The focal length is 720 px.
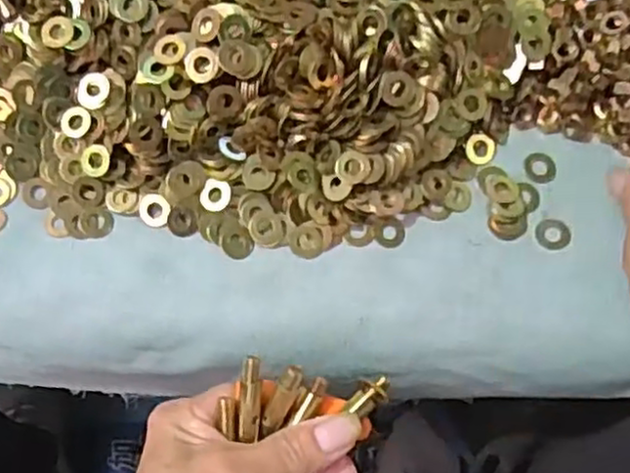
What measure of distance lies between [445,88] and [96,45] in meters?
0.179

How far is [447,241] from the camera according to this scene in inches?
15.17

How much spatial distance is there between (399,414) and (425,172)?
1.654 ft

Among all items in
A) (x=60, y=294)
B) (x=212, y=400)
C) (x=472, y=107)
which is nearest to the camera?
(x=212, y=400)

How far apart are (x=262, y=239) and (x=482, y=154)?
0.126m

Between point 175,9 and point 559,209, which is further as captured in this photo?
point 559,209

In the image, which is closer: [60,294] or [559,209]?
[60,294]

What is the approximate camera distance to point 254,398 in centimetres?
29.6

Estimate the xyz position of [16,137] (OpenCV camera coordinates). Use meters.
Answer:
(-0.159, -0.053, 0.365)

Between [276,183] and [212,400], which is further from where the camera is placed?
[276,183]

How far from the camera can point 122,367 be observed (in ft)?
1.226

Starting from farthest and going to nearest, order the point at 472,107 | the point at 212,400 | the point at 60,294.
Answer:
the point at 472,107 > the point at 60,294 > the point at 212,400

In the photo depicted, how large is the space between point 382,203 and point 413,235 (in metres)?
0.024

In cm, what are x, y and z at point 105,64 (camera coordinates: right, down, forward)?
(-11.2, -9.0, 37.4)

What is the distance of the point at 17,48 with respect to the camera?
0.368 meters

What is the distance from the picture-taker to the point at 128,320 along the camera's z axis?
354mm

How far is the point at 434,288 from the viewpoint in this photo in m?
0.376

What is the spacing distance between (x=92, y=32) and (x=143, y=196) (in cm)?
8.8

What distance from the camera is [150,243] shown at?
14.32 inches

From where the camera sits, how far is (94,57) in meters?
0.370

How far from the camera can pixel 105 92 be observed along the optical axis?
0.368 metres

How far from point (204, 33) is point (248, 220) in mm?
95

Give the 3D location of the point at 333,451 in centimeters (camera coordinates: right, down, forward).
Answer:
(0.7, 8.9, 29.3)
